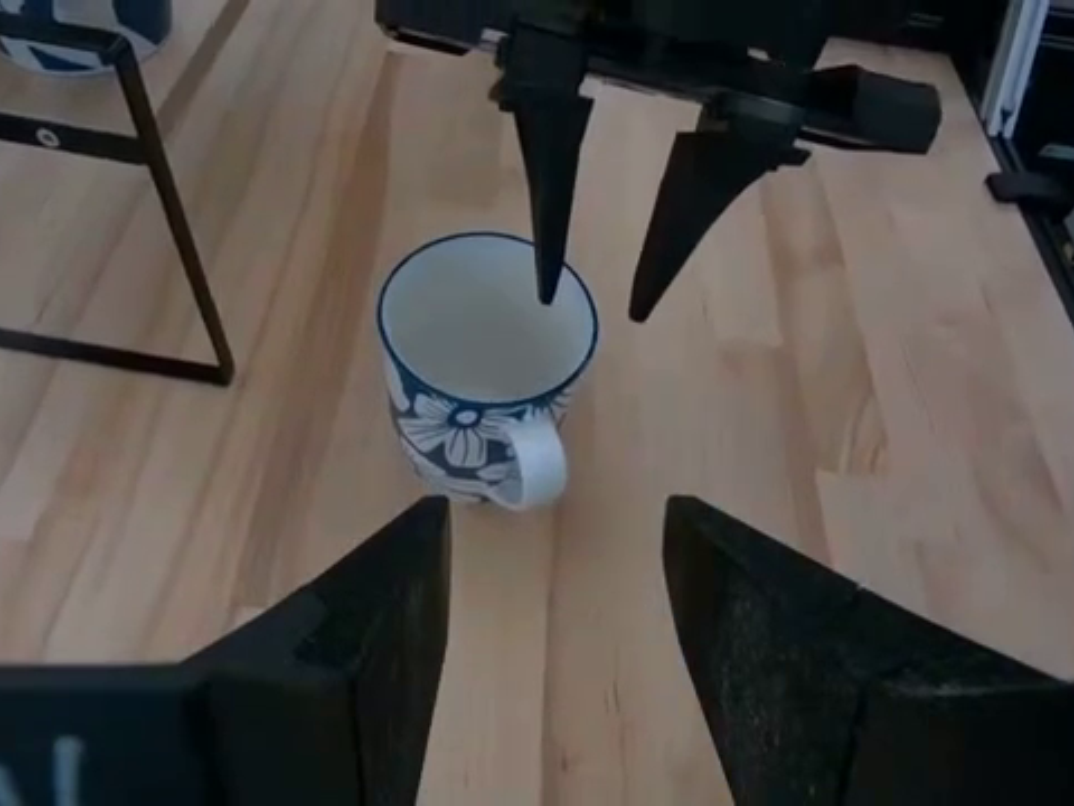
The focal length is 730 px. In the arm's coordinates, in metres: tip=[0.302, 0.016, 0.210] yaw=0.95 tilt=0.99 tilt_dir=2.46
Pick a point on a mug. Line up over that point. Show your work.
Mug: at (486, 348)
Going straight down, the gripper lands at: (479, 790)
Offset right in the image ≈ -0.007 m
Offset up in the image ≈ 0.145 m
Image right, in the arm's axes = (cos(yaw), sin(yaw)) = (cos(0.95), sin(0.95)) = (0.582, 0.813)
Image up, in the arm's axes = (-sin(yaw), cos(yaw)) = (-0.813, 0.582)
Move = offset right × image right + offset up × image up = -0.007 × (0.582, 0.813) + 0.145 × (-0.813, 0.582) = (-0.122, 0.079) m
Target = tip + move = (0.302, 0.016) + (-0.122, 0.079) = (0.180, 0.095) m
Length of the move = √((-0.122)² + 0.079²) = 0.145 m
Lined up before the move (within 0.02 m)? 0.145 ≥ 0.02, so no
